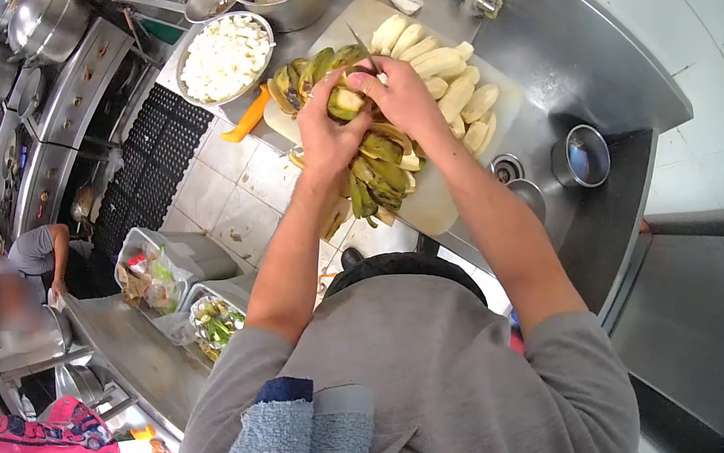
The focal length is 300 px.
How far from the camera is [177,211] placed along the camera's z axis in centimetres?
135.4

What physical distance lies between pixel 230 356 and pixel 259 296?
92 millimetres

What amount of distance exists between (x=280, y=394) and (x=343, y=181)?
35.0 cm

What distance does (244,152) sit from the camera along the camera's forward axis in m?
1.345

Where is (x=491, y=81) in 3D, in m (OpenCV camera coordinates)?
(0.252, -0.266, 0.478)

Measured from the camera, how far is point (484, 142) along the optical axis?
0.448 meters

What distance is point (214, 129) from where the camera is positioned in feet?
4.333

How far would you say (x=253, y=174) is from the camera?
1.336 m

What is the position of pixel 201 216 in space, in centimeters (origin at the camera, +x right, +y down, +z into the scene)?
(-80.6, -3.9, 135.1)

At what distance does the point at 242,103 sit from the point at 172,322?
81.9 centimetres

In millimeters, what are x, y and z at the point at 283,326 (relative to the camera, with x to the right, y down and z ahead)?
(-97, 129, 355)

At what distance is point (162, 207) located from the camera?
53.16 inches

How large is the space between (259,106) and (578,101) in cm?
81.4

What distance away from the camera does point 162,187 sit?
1.356 m

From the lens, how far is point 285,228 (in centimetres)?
37.3

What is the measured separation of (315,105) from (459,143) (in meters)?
0.174

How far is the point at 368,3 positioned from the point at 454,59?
0.740 ft

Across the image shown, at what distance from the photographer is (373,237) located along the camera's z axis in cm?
131.1
